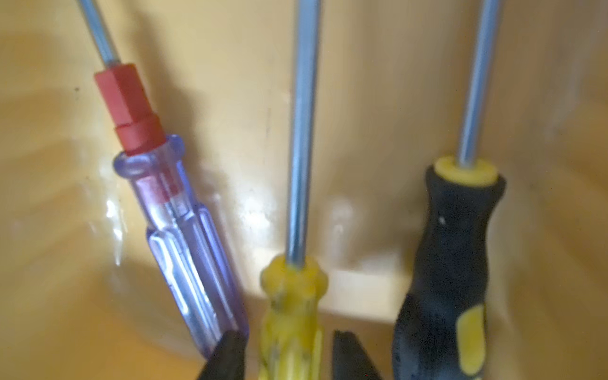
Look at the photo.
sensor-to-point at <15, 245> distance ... 86mm
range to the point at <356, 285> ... 120mm
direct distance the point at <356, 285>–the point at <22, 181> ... 111mm
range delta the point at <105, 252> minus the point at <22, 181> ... 37mm
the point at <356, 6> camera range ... 81mm
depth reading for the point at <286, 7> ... 83mm
